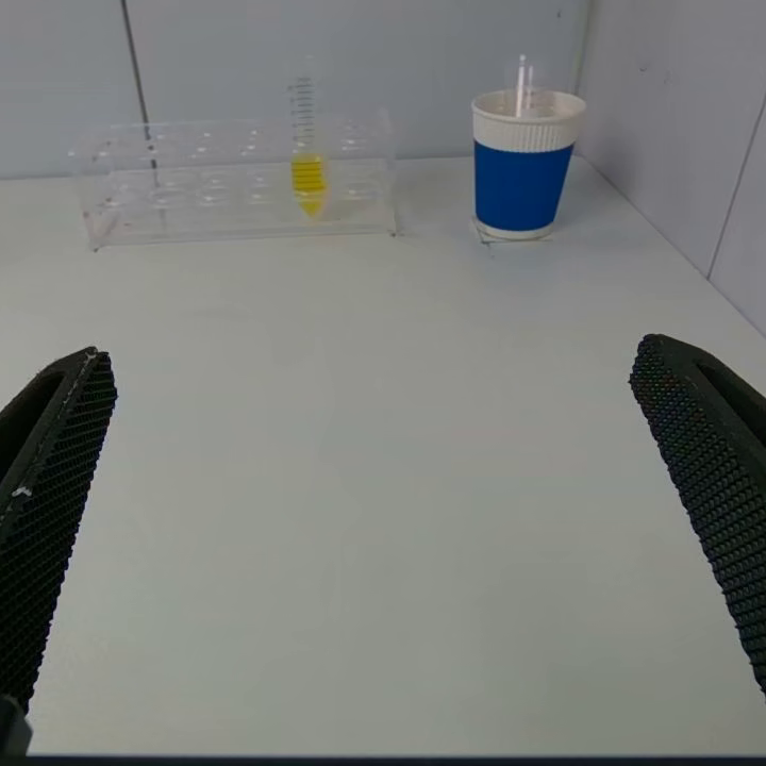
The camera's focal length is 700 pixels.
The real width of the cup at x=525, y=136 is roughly 6.3 centimetres.
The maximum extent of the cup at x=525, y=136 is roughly 10.5 centimetres.
